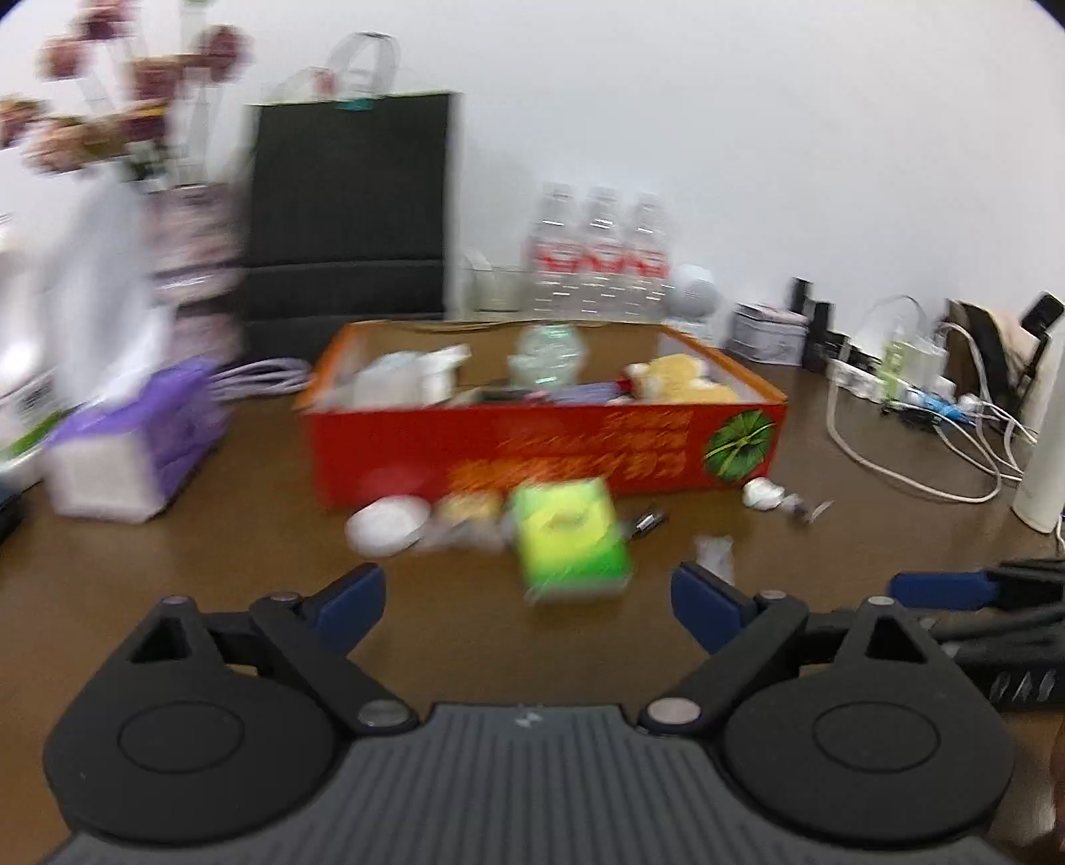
Verify: width of the green packet > 2 centimetres? Answer yes or no.
Answer: Yes
